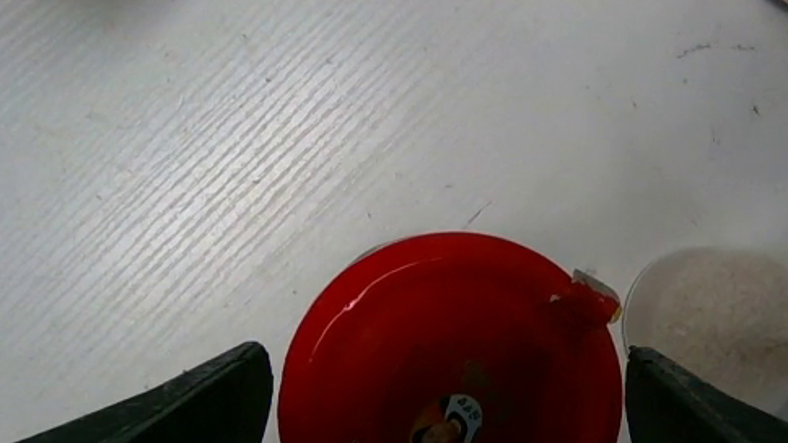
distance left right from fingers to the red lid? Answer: 2 millimeters right
